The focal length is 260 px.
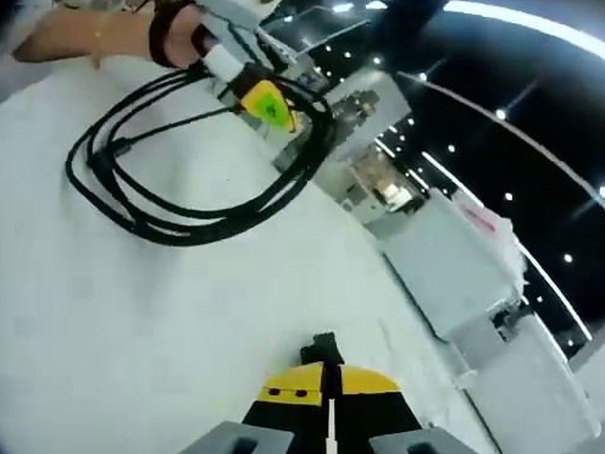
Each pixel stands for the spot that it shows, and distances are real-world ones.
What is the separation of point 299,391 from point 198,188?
20.3 centimetres

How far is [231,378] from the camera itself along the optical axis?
0.395 feet

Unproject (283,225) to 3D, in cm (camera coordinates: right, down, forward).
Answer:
(-2.5, -0.2, 33.7)

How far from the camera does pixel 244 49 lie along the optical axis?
0.610ft

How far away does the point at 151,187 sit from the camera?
17.6 cm

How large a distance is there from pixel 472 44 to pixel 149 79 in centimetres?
339.2

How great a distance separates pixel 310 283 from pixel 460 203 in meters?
0.718

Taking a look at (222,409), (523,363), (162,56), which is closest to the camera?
(222,409)

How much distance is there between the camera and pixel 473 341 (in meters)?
0.740

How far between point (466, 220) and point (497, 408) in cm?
51.8

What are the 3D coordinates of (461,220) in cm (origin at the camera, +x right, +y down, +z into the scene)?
(44.7, -2.4, 63.0)

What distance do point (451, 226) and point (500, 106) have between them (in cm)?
307.9

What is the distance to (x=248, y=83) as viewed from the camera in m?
0.174

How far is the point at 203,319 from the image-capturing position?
138 mm

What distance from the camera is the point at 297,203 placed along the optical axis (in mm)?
455

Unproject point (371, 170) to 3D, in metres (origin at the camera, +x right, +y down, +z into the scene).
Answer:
(1.193, -1.011, 4.345)

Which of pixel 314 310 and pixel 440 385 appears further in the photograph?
pixel 440 385

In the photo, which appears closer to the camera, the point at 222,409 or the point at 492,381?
the point at 222,409

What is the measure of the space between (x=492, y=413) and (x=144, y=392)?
66.5cm

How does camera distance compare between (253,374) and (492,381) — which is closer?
(253,374)

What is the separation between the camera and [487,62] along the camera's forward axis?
1.989 metres

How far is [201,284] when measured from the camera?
0.516 ft

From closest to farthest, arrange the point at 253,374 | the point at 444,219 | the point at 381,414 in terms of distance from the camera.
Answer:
the point at 381,414 < the point at 253,374 < the point at 444,219
